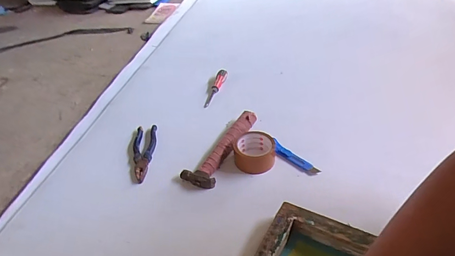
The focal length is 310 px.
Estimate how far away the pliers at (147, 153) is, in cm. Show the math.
Opposite edges: (155, 124), (138, 183)
Actual span parallel to the image plane ~ 15.2 cm
Span in pixels = sqrt((155 - 138)**2 + (183 - 124)**2) = 61 px
Distance from the camera = focal length * actual span / span in pixels = 310 * 15.2 / 61 = 77.2 cm
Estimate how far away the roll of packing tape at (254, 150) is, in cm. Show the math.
Opposite edges: (254, 131), (254, 174)
Actual span parallel to the image plane ~ 10.0 cm
Span in pixels = 174 - 131 = 43 px
Distance from the camera = focal length * actual span / span in pixels = 310 * 10.0 / 43 = 72.1 cm
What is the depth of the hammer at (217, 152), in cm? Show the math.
Opposite edges: (187, 181), (256, 115)
Actual span parallel to the image plane ~ 23.2 cm
Span in pixels = sqrt((256 - 187)**2 + (181 - 115)**2) = 95 px
Distance from the camera = focal length * actual span / span in pixels = 310 * 23.2 / 95 = 75.7 cm
